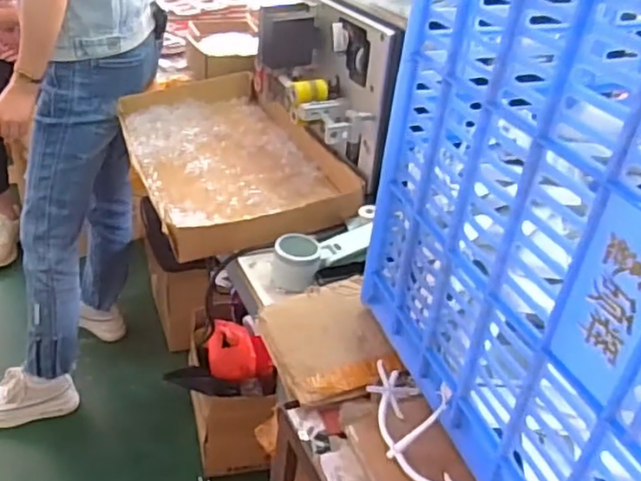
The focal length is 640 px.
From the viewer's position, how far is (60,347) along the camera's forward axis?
1.320 meters

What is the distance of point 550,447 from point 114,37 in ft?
3.214

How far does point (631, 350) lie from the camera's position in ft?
1.353

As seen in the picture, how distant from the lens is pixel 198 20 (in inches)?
65.46

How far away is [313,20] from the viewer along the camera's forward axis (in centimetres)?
94.3

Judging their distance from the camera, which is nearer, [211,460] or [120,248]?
[211,460]

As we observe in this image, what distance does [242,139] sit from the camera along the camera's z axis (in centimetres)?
110.8

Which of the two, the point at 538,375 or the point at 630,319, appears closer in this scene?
the point at 630,319

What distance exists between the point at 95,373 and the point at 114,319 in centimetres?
14.0

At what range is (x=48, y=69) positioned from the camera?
110.3 cm

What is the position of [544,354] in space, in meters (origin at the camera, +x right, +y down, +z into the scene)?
(0.150, 0.078, 0.476)

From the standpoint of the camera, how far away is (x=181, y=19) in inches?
63.51

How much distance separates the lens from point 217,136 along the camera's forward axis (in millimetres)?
1122

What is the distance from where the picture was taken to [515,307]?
1.636 ft

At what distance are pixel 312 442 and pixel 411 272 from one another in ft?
0.620

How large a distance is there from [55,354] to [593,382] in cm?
115.4

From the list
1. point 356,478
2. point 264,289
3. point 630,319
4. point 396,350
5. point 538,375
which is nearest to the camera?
point 630,319

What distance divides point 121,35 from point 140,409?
32.82 inches

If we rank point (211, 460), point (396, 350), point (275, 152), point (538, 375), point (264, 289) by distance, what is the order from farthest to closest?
point (211, 460), point (275, 152), point (264, 289), point (396, 350), point (538, 375)

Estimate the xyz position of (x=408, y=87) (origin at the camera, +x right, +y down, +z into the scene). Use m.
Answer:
(0.078, -0.144, 0.604)

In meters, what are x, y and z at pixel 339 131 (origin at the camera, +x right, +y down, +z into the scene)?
(0.022, -0.149, 0.866)

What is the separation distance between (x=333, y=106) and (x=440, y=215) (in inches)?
15.17

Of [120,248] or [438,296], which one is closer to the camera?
[438,296]
